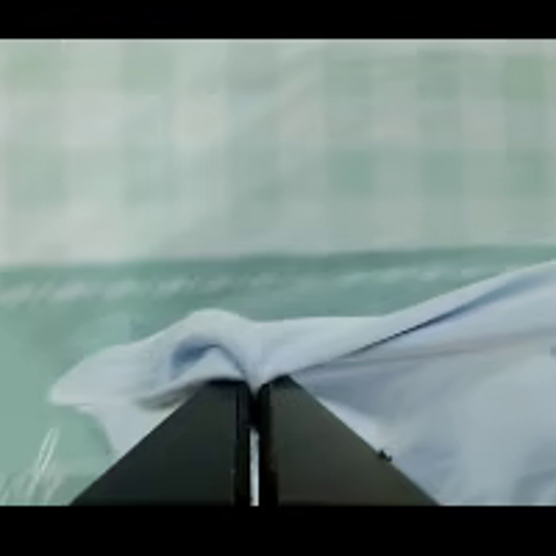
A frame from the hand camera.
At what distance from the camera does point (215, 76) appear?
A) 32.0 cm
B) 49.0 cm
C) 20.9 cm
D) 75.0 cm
B
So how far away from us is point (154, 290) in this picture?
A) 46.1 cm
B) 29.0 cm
A
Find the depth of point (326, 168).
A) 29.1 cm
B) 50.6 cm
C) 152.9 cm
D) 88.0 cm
B
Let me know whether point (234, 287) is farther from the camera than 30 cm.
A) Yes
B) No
A
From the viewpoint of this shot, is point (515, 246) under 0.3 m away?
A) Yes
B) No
B
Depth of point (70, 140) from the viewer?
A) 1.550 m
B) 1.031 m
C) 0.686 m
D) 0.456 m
D
